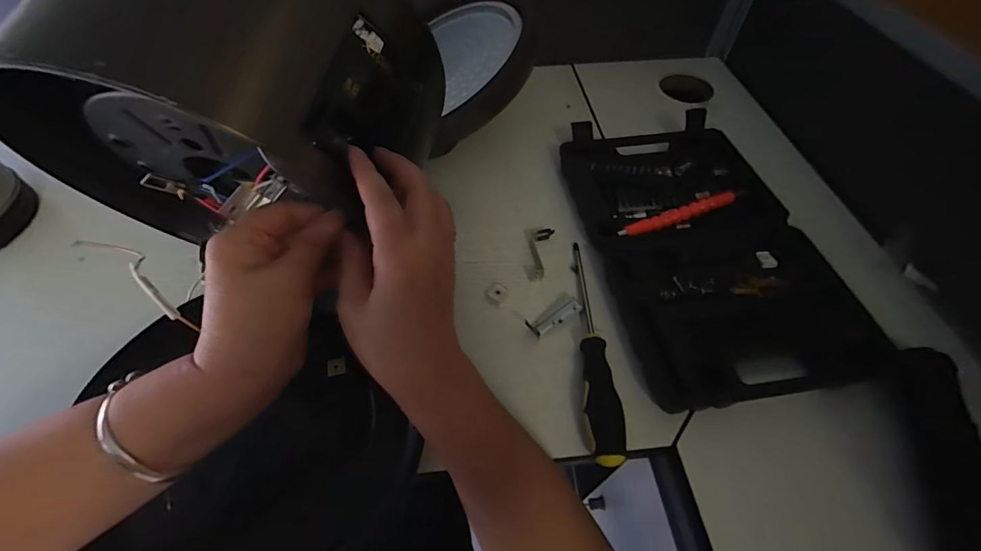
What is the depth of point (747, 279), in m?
0.424
